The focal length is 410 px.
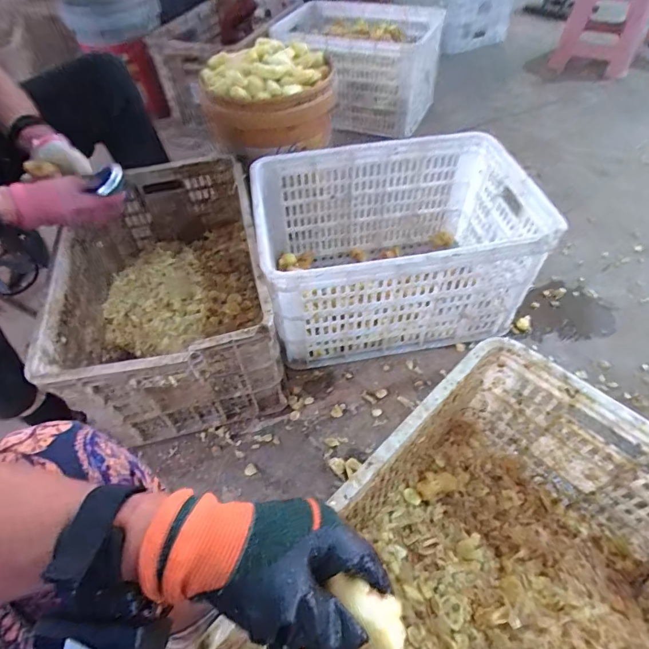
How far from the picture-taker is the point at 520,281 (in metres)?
0.764

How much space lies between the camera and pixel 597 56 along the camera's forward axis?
1.660 metres

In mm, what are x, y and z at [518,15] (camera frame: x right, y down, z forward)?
(1039, -1659, 2202)

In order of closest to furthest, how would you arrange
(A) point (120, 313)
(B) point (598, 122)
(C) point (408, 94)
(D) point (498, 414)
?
(D) point (498, 414)
(A) point (120, 313)
(C) point (408, 94)
(B) point (598, 122)

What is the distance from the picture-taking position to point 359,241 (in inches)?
41.46

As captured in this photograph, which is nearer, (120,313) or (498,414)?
(498,414)

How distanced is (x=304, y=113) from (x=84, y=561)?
892 mm

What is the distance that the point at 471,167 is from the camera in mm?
950

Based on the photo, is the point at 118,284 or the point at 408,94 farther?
the point at 408,94

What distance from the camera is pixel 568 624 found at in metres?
0.483

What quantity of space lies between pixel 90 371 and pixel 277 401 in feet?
1.094

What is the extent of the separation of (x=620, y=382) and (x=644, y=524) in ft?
1.113

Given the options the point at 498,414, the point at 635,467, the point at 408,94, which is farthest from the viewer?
the point at 408,94

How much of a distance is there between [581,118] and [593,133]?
10.5 cm

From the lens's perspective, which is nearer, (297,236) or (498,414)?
(498,414)

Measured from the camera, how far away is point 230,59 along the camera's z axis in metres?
0.965

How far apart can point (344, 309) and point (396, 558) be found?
1.305 feet

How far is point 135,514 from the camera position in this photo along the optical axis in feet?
0.742

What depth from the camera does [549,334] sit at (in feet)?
2.955

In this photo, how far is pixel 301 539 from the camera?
8.91 inches

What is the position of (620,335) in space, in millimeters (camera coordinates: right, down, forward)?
(637, 24, 883)

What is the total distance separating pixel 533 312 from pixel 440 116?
3.293 feet

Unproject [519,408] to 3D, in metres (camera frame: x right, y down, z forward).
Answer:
(0.286, 0.123, 0.600)
